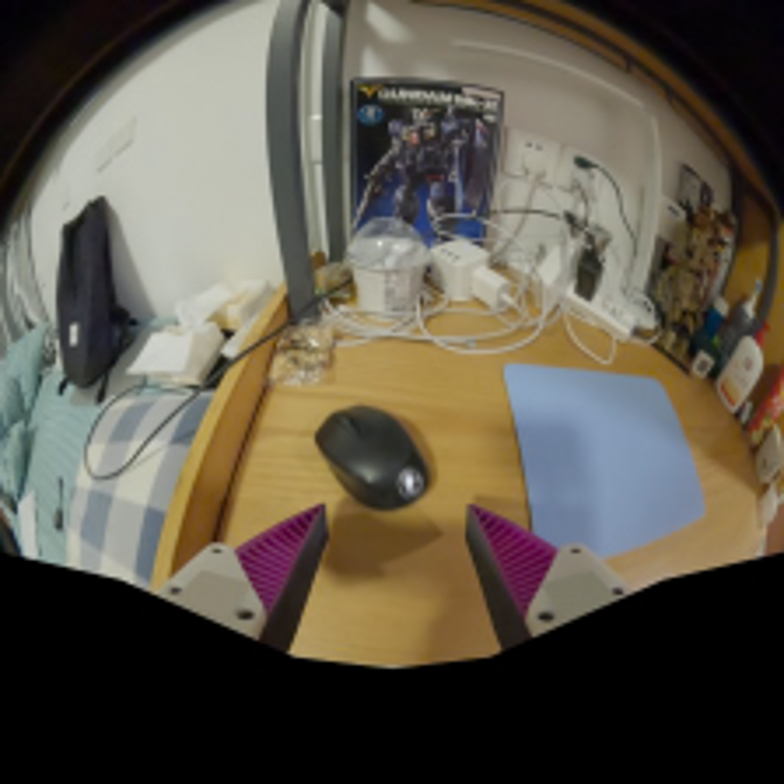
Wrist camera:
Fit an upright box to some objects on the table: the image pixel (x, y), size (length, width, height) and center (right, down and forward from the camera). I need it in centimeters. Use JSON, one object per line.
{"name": "black computer mouse", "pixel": [372, 456], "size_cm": [8.4, 5.9, 3.7], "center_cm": [-1.6, 5.2, 22.4]}
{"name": "clear plastic bag", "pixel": [306, 351], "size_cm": [7.0, 6.1, 2.5], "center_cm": [-9.0, -3.6, 30.5]}

